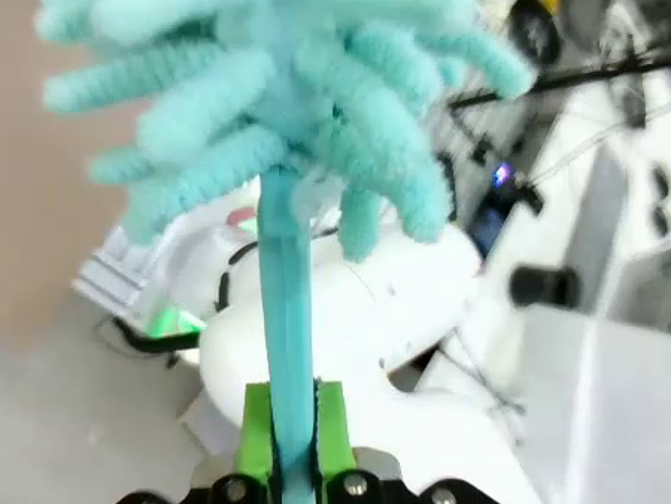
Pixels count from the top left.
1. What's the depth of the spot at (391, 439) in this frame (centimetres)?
Around 34.9 centimetres
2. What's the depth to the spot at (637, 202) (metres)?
Around 1.108 metres
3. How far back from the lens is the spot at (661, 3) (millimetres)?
Around 2481 millimetres
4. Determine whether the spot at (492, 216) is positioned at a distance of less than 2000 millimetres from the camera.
Yes
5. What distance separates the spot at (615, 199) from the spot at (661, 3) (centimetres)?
Around 234.4 centimetres
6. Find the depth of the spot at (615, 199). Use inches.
Around 40.7 inches
